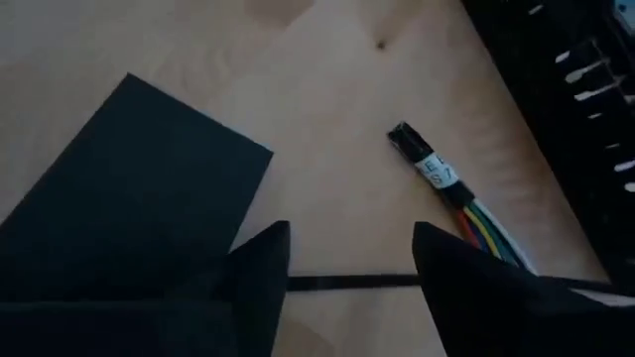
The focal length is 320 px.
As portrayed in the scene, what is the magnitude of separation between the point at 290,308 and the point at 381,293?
0.036m

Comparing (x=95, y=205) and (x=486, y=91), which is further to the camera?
(x=486, y=91)

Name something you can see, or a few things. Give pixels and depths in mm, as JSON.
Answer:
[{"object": "thin black strip", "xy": [346, 283], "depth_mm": 112}]

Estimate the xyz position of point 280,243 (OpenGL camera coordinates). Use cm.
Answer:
(-1.1, -1.8, -9.0)

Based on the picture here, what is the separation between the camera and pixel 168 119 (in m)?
0.099

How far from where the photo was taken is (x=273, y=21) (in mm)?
127

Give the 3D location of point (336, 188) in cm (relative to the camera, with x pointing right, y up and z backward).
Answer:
(0.6, -0.3, -12.0)

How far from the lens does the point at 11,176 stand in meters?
0.078

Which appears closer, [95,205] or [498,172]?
[95,205]

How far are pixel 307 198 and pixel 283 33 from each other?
0.067m

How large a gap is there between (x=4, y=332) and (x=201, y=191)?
0.065 m

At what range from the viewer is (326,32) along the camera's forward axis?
0.454 ft

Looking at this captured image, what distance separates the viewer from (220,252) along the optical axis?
9.7 cm

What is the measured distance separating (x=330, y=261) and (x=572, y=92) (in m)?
0.192

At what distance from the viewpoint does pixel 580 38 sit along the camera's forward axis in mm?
189

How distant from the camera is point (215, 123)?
4.14 inches

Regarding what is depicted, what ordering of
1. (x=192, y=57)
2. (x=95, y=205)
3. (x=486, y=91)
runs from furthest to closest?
(x=486, y=91) → (x=192, y=57) → (x=95, y=205)

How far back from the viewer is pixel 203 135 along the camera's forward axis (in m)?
0.103
